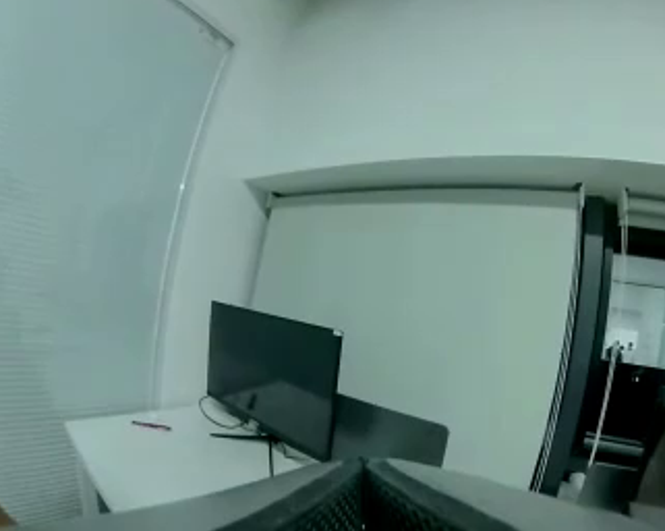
range to pixel (x=199, y=264) - 134.5 centimeters
camera range to pixel (x=411, y=191) - 115.5 centimeters
sensor-to-pixel (x=272, y=243) distance - 148.3 centimeters
pixel (x=564, y=166) depth (from camera) - 78.5 centimeters
camera distance pixel (x=336, y=79) minus pixel (x=338, y=351) - 53.3 centimeters
3D dist pixel (x=336, y=79) to pixel (x=338, y=351) - 117.6 centimeters
pixel (x=96, y=330) ↔ pixel (x=272, y=243) distance - 83.2 centimeters
